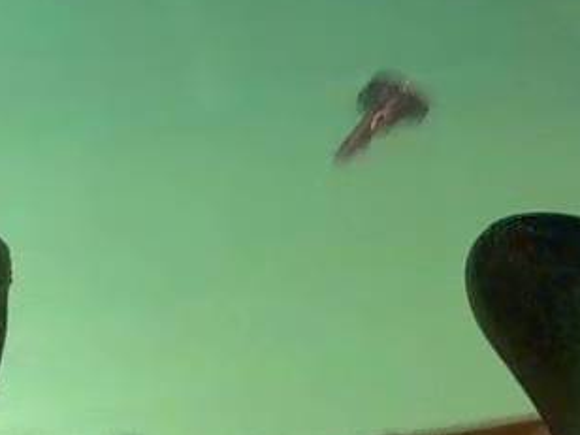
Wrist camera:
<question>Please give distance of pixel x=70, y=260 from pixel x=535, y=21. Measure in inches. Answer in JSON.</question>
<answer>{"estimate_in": 9.4}</answer>
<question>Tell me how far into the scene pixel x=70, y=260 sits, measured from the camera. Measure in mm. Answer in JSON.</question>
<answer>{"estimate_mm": 236}</answer>
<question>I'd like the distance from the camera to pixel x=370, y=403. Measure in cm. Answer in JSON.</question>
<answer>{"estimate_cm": 22.2}</answer>
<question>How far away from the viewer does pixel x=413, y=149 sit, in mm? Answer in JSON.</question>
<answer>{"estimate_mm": 290}</answer>
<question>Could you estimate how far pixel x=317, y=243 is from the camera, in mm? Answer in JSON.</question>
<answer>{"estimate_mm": 256}</answer>
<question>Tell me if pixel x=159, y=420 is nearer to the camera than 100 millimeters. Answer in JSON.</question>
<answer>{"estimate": false}</answer>
